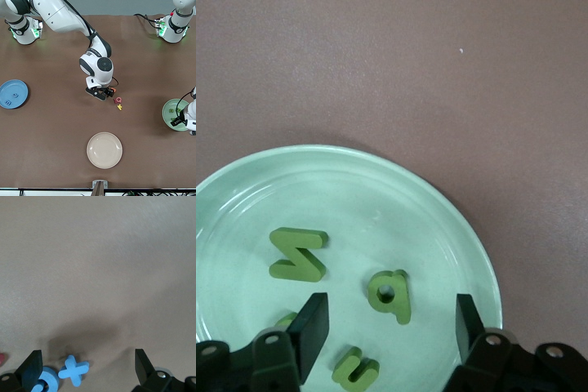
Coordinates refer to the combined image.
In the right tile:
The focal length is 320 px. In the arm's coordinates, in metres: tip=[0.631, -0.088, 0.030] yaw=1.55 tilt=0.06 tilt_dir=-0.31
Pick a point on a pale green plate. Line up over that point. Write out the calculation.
Pale green plate: at (221, 205)
Where the gripper would land: (394, 298)
Error right in the image ≈ -0.096 m
Error up in the image ≈ 0.058 m
Image right, in the arm's axes = (cos(yaw), sin(yaw)) = (cos(1.55), sin(1.55)) = (0.021, 1.000)
Image up, in the arm's axes = (-sin(yaw), cos(yaw)) = (-1.000, 0.021)
Move = error right × image right + error up × image up = -0.096 × (0.021, 1.000) + 0.058 × (-1.000, 0.021) = (-0.060, -0.095) m
Target = tip + move = (0.631, -0.088) + (-0.060, -0.095) = (0.571, -0.183) m
Distance to move = √((-0.060)² + (-0.095)²) = 0.112 m
Lined up already (within 0.02 m)? 0.112 ≥ 0.02, so no
